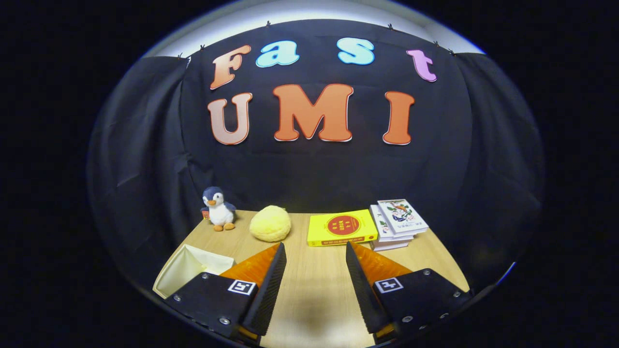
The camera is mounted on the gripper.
- Seen from the camera, which is farther off, the wooden table at x=314, y=285 or the round yellow plush at x=270, y=223?
- the round yellow plush
- Who's farther from the camera here, the spot at x=258, y=287 or the small plush penguin at x=218, y=209?
- the small plush penguin at x=218, y=209
- Distance of the round yellow plush at x=270, y=223 relative to the wooden table at x=314, y=285? [cm]
- approximately 29.3 cm
- The spot at x=191, y=213 or the spot at x=220, y=81, farther from camera?
- the spot at x=191, y=213
- In this picture, how far from the camera is the yellow book at x=342, y=227? [cm]
- approximately 56.7 cm
- Calculate the distance from the spot at x=191, y=224 to the small plush penguin at x=218, y=209. [cm]
- approximately 57.8 cm
- Need depth of the spot at x=413, y=250 from the camera. [cm]
- approximately 45.1 cm
